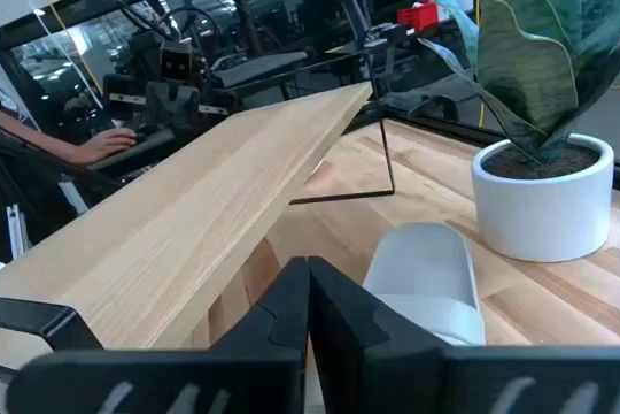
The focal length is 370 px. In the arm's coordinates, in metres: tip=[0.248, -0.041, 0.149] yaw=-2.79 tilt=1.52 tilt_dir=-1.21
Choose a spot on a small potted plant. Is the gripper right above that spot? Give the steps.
Small potted plant: at (547, 47)
Spot straight below the gripper: (330, 334)
Error right in the image ~ 0.165 m
Error up in the image ~ 0.149 m
Image right, in the arm's axes = (cos(yaw), sin(yaw)) = (cos(-2.79), sin(-2.79)) = (-0.939, -0.344)
Image up, in the arm's axes = (-sin(yaw), cos(yaw)) = (0.344, -0.939)
Move = error right * image right + error up * image up = 0.165 * (-0.939, -0.344) + 0.149 * (0.344, -0.939) = (-0.104, -0.197) m
New position = tip + move = (0.248, -0.041) + (-0.104, -0.197) = (0.144, -0.238) m
Distance to move = sqrt((-0.104)**2 + (-0.197)**2) = 0.223 m
Lined up (within 0.02 m)? 0.223 >= 0.02, so no
